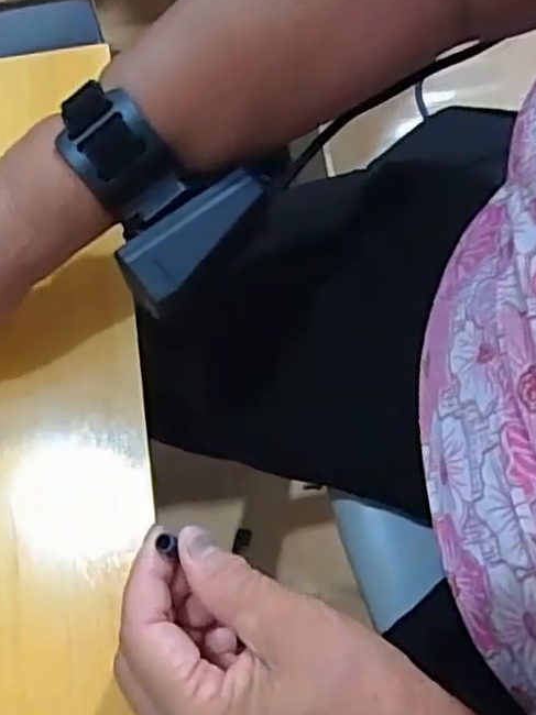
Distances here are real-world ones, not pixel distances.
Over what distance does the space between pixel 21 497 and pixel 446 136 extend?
310 millimetres

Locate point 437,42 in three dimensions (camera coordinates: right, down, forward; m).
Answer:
(0.069, -0.133, 0.337)

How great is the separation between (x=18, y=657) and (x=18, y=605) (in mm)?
23

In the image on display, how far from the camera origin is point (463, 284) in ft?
1.173

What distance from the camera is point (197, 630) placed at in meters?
0.303

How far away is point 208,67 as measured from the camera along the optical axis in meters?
0.310

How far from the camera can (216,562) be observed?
0.282 meters

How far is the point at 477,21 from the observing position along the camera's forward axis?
0.331m

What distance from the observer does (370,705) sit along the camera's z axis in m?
0.248

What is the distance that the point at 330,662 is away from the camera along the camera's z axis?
255 mm

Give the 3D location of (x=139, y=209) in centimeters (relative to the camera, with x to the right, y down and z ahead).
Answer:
(-5.7, -6.3, 32.5)

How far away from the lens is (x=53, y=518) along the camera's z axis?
0.349 meters

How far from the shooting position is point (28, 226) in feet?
1.026

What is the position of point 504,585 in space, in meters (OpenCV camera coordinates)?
(0.093, 0.092, 0.312)
